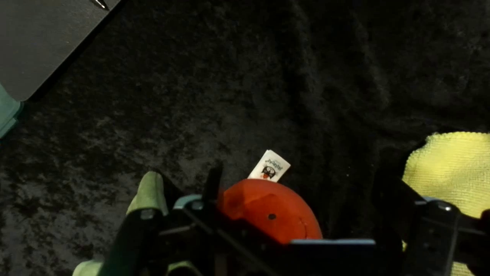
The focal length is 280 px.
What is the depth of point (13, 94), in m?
0.308
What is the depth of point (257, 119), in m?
0.209
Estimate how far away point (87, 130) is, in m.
0.236
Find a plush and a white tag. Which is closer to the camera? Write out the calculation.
Plush: pixel (273, 204), depth ≈ 14.5 cm
White tag: pixel (270, 167), depth ≈ 19.4 cm
Compare the depths: 14.5 < 19.4
Closer: plush
